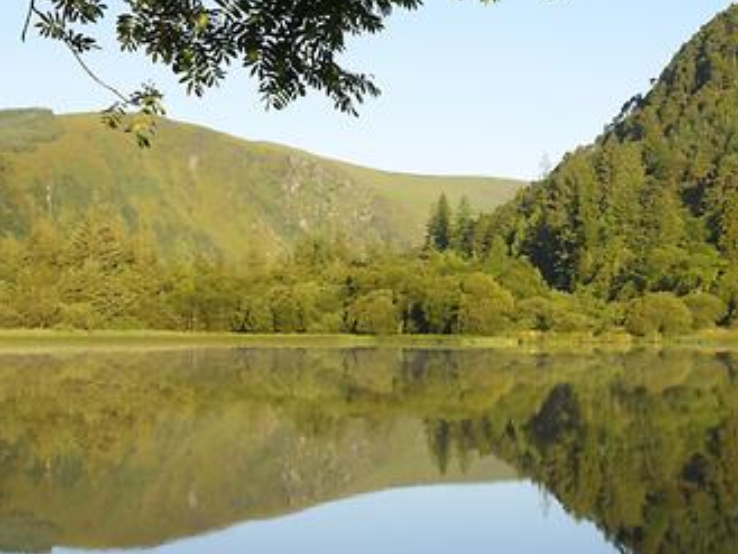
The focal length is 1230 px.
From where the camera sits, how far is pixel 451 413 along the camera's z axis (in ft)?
206

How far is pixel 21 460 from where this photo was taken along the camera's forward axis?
4368cm

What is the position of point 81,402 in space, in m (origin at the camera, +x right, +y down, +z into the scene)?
(-14.81, 6.61, 66.82)

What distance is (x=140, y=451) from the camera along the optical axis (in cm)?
4591

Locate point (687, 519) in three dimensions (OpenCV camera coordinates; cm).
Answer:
(827, 630, 3114)

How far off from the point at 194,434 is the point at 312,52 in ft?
136

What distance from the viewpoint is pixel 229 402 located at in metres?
68.1

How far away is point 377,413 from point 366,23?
1989 inches

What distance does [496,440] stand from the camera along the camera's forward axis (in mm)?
50904

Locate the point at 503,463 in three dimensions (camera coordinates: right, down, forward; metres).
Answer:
(4.91, 6.75, 44.25)

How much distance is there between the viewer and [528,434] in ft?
173

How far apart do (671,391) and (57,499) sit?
4636 centimetres

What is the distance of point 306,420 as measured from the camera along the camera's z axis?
5881 centimetres

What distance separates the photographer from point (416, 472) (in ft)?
141

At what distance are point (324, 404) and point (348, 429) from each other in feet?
40.2

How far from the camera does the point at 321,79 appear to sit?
1259 cm

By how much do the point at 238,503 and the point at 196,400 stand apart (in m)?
34.0
